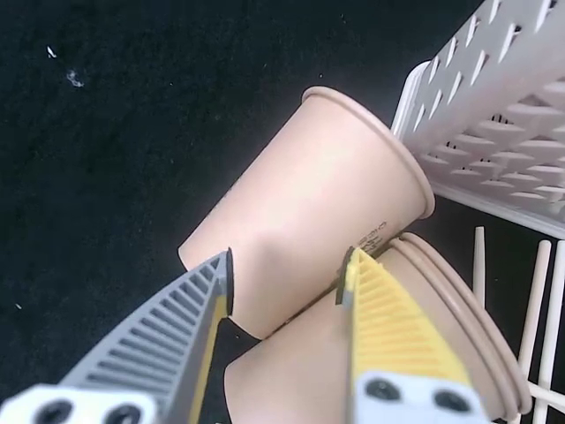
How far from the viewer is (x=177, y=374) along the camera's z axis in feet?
0.262

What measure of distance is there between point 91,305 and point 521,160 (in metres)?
0.198

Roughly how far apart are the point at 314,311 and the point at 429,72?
13.5 cm

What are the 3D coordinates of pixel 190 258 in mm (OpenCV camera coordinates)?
(-32, 20, 158)

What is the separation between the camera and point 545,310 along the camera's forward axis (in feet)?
0.692

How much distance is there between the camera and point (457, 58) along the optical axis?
6.79 inches

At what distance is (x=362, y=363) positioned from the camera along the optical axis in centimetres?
8.8

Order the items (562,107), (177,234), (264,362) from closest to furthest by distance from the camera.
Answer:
(562,107)
(264,362)
(177,234)

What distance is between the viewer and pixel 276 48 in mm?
223

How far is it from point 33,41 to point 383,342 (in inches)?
8.93

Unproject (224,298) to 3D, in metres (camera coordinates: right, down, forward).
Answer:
(-0.014, 0.026, 0.116)

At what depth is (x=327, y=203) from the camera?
148 mm

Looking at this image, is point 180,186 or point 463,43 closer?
point 463,43

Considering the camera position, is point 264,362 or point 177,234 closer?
point 264,362

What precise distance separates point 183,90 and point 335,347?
0.151 metres

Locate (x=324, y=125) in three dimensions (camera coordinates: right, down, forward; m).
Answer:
(0.020, -0.031, 0.152)

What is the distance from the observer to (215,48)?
220 millimetres

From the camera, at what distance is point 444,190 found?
209mm

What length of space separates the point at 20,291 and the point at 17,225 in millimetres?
32

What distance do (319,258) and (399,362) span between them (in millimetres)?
66

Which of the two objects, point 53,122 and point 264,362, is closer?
point 264,362

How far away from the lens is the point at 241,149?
21.2 centimetres

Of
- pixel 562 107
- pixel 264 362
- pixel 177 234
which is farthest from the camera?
pixel 177 234
